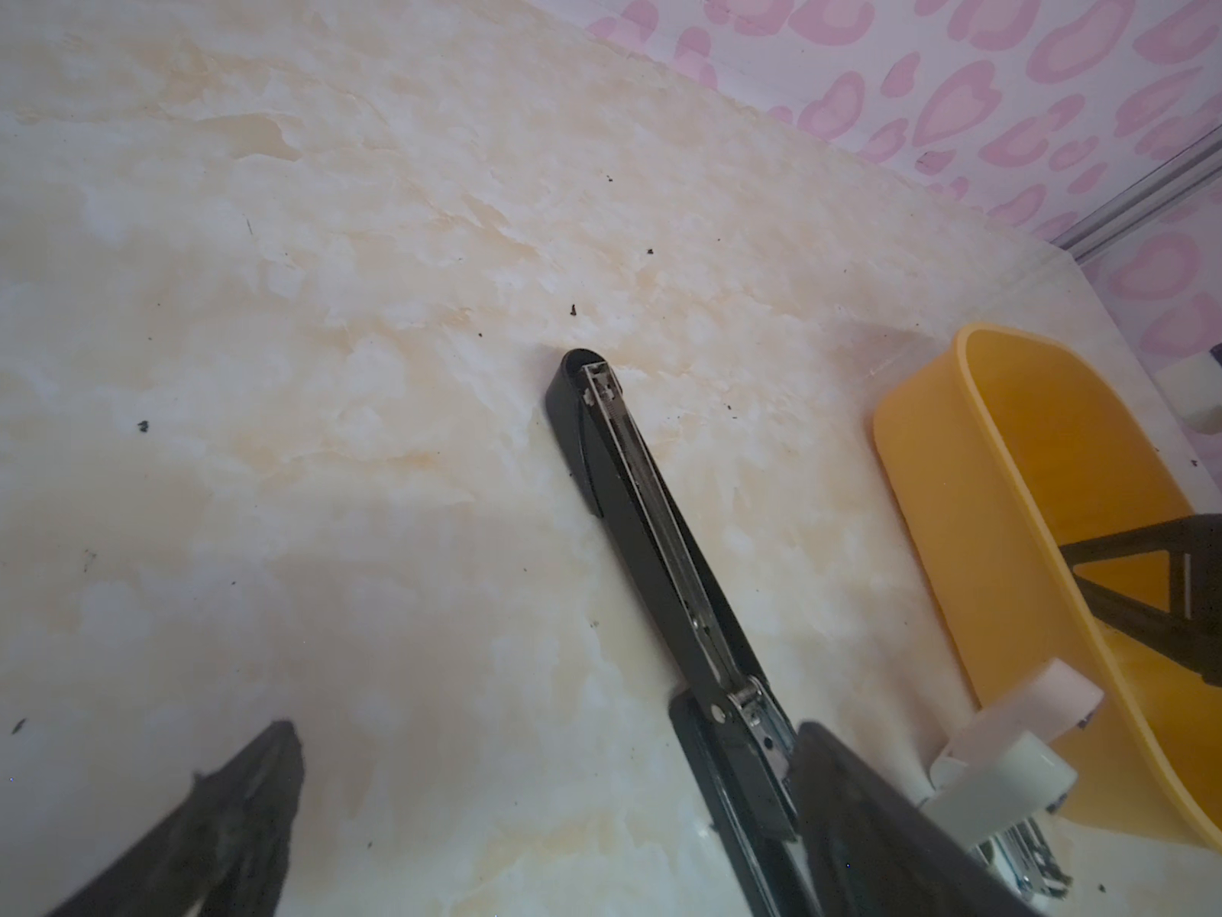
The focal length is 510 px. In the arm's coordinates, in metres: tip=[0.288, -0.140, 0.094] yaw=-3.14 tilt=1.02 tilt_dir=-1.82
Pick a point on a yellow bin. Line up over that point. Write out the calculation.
Yellow bin: at (990, 425)
Where the gripper would land: (435, 758)
Error right in the picture: about 0.247 m
Error up in the picture: about 0.132 m
Picture right, in the arm's axes = (cos(yaw), sin(yaw)) = (cos(-3.14), sin(-3.14)) = (-1.000, -0.002)
Picture up, in the arm's axes = (-sin(yaw), cos(yaw)) = (0.002, -1.000)
Move = error right * picture right + error up * picture up = 0.247 * (-1.000, -0.002) + 0.132 * (0.002, -1.000) = (-0.247, -0.132) m
Target = tip + move = (0.288, -0.140) + (-0.247, -0.132) = (0.041, -0.272) m
Length of the move = sqrt((-0.247)^2 + (-0.132)^2) = 0.280 m
Lined up before moving (within 0.02 m)? 0.280 >= 0.02, so no
